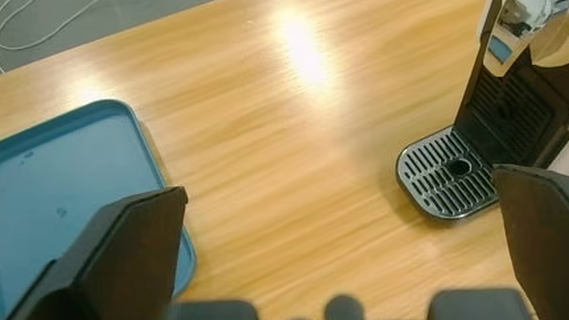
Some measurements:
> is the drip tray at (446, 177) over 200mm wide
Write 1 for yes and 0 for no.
0
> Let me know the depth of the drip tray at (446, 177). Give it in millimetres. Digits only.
337
